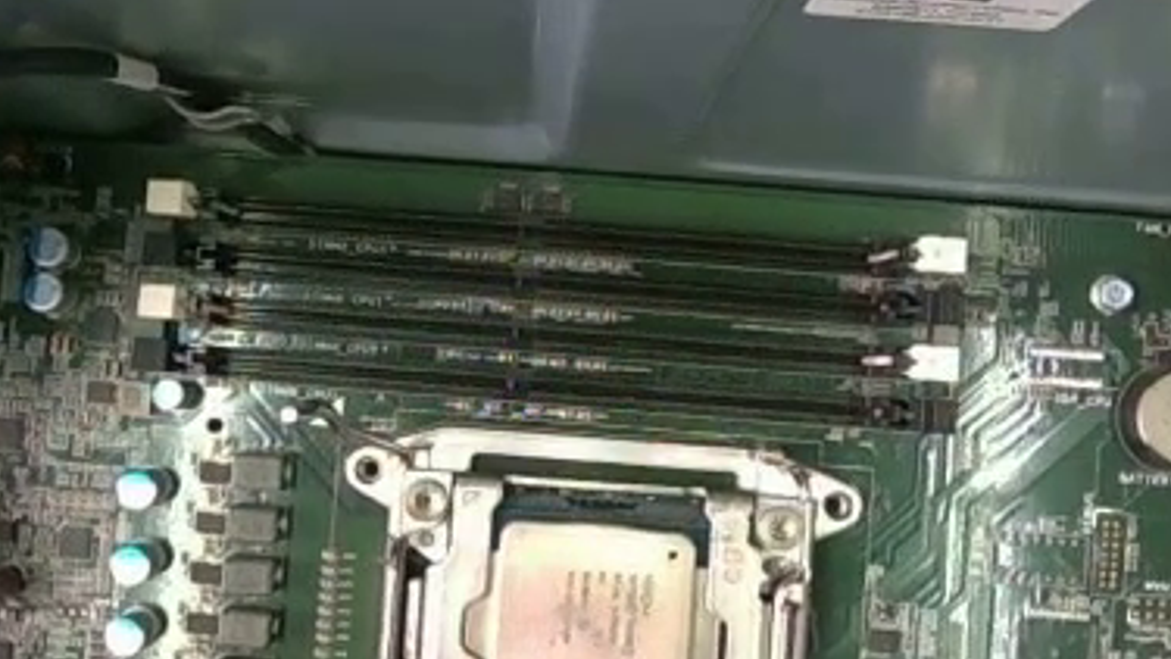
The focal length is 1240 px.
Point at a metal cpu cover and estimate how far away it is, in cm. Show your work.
Location: (632, 619)
Edges: (384, 613), (805, 642)
Apparent size = √((805 - 384)² + (642 - 613)²) = 422 px
True size ≈ 8.2 cm
Depth = focal length · true size / apparent size = 1240 · 8.2 / 422 = 24.1 cm
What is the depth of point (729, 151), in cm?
22.3
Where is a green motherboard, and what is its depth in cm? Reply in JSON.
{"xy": [1053, 573], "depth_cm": 24.6}
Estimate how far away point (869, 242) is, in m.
0.248
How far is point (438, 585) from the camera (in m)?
0.242
